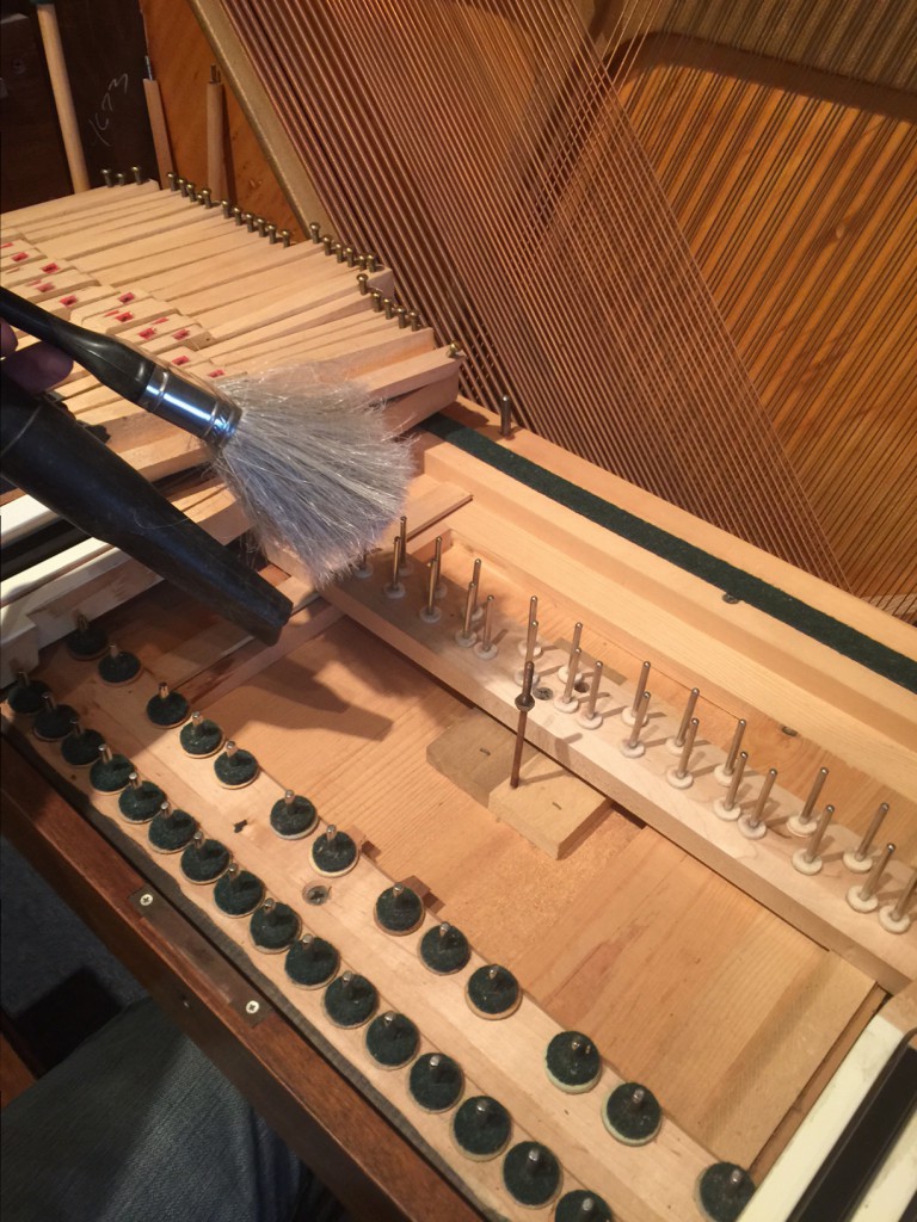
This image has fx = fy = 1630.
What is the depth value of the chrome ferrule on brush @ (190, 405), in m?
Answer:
That's 0.736 m.
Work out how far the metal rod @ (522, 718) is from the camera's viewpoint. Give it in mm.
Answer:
802 mm or so.
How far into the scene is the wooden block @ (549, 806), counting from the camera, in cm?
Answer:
81.5 cm from the camera.
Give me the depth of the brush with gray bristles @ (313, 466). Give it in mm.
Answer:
It's 772 mm away.
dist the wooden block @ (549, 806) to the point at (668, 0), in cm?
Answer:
It's about 43.7 cm.
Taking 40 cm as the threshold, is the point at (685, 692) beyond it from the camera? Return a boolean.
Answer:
true
